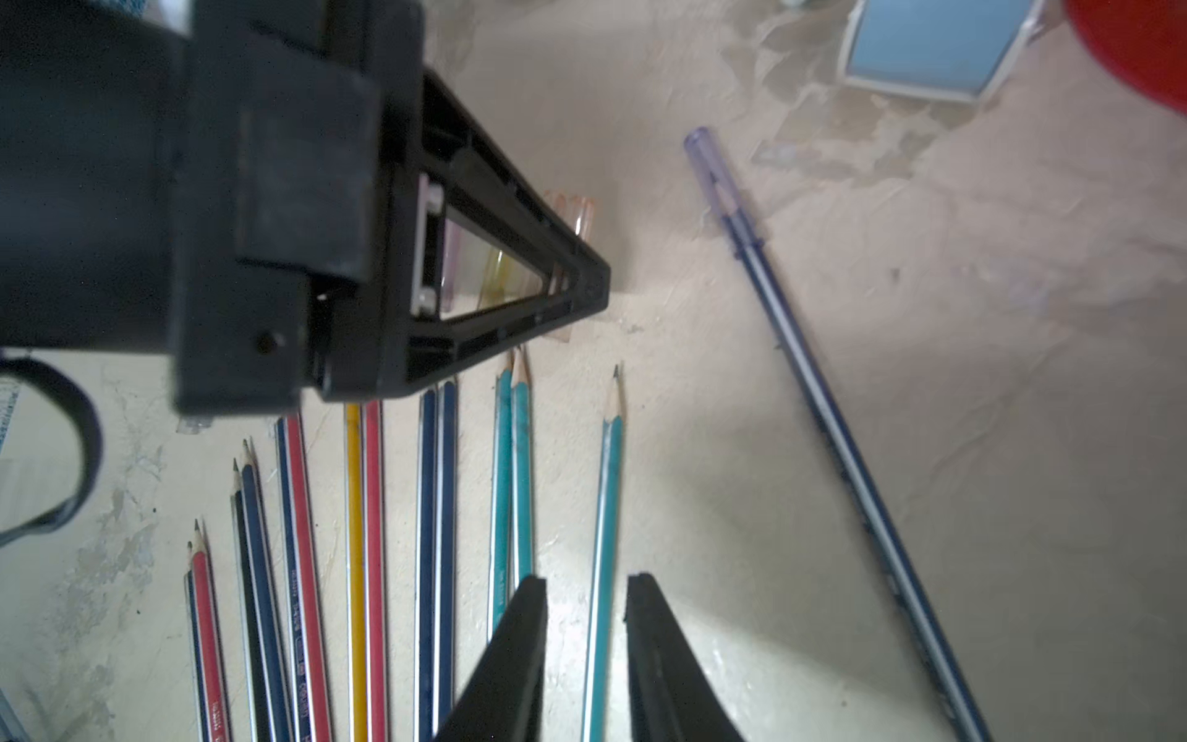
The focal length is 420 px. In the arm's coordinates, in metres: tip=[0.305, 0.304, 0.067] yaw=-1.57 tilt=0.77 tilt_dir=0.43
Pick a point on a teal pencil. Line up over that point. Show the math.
Teal pencil: pixel (612, 421)
Going straight down, the gripper lands at: (648, 560)
Offset right in the image ≈ -0.011 m
Offset up in the image ≈ 0.045 m
Image right, in the arm's axes = (cos(yaw), sin(yaw)) = (cos(-1.57), sin(-1.57)) = (0.001, -1.000)
Image up, in the arm's axes = (-sin(yaw), cos(yaw)) = (1.000, 0.001)
Move = offset right × image right + offset up × image up = -0.011 × (0.001, -1.000) + 0.045 × (1.000, 0.001) = (0.045, 0.011) m
Target = tip + move = (0.305, 0.304) + (0.045, 0.011) = (0.350, 0.315) m
Length of the move = √(0.045² + 0.011²) = 0.046 m
Lined up before moving (within 0.02 m)? 0.046 ≥ 0.02, so no
